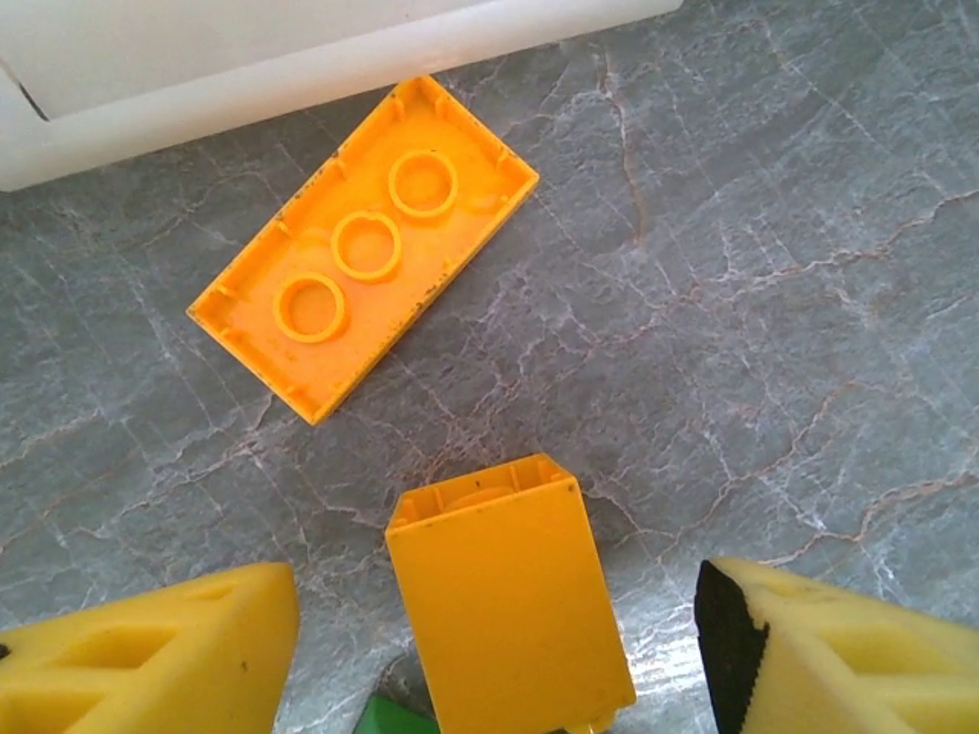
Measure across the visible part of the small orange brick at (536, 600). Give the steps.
Real span ≈ 3.1 cm
Edges: (414, 634), (605, 582)
Apparent span = √((605 − 414)² + (634 − 582)²) = 198 px
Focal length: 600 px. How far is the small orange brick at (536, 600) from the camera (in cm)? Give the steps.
Distance from the camera = focal length × real span ÷ apparent span = 600 × 3.1 ÷ 198 = 9.4 cm
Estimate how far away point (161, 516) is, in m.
0.12
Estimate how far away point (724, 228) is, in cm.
13.0
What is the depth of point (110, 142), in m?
0.09
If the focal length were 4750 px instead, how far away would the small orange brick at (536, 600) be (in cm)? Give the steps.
Distance from the camera = focal length × real span ÷ apparent span = 4750 × 3.1 ÷ 198 = 74.4 cm
